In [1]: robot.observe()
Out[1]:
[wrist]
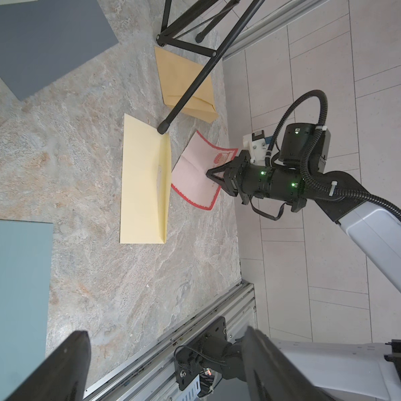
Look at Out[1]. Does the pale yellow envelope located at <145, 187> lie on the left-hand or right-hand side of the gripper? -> left
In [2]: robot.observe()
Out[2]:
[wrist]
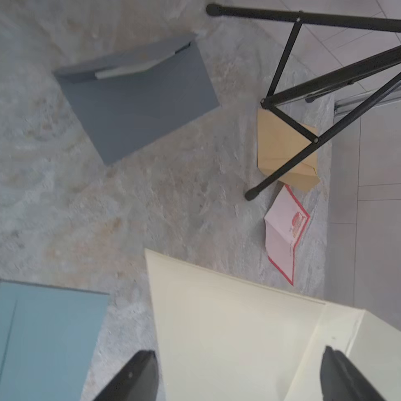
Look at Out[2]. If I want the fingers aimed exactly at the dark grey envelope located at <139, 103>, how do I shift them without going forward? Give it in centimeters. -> 13.7 to the left and 3.4 up
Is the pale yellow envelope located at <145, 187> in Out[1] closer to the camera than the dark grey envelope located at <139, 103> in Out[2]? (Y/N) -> N
